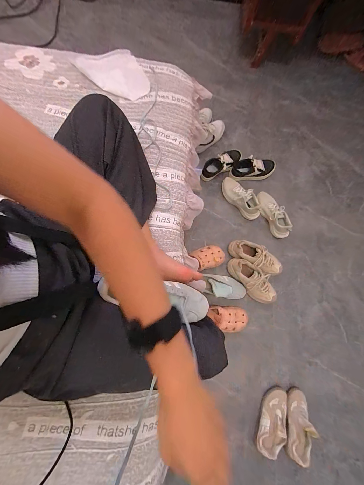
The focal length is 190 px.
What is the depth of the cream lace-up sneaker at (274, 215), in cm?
95.4
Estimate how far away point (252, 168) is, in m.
0.971
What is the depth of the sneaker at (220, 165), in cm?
102.1
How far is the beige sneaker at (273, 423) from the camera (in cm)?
75.8
